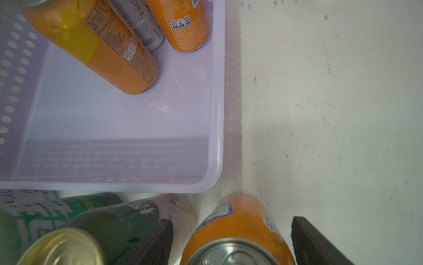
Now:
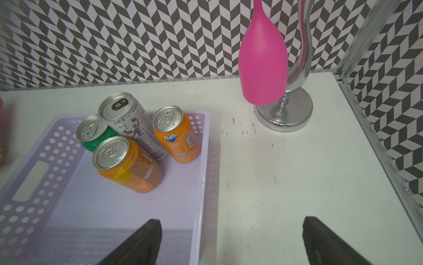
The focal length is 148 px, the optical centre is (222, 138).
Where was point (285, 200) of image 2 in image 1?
[345, 96]
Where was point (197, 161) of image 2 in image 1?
[207, 48]
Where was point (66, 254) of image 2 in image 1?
[54, 167]
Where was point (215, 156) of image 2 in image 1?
[234, 42]
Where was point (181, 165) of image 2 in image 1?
[183, 55]
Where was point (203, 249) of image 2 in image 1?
[223, 160]
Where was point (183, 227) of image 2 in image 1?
[193, 135]
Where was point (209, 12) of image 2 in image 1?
out of view
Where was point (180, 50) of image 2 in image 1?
out of view
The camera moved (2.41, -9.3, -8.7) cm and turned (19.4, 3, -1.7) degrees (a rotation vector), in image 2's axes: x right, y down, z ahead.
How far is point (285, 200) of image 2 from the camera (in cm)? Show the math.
Match in image 1: (345, 96)
Lens distortion: small, but non-square pixels can throw off triangulation
Estimated depth ≈ 29.0 cm
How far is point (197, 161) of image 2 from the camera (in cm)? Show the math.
Match in image 1: (207, 48)
Lens distortion: small, but non-square pixels can throw off triangulation
Estimated depth ≈ 33.8 cm
